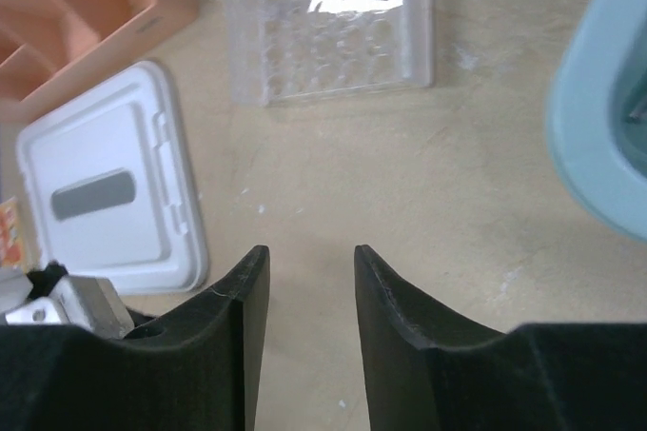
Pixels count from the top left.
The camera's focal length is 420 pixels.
Suppose a camera move to centre the light blue bin at (635, 166) is too large. Which side of centre will the light blue bin at (635, 166) end up on, left or right?
left

Should the operator aim the camera further right or left to frame the orange divided organizer at (29, 35) in the middle?
left

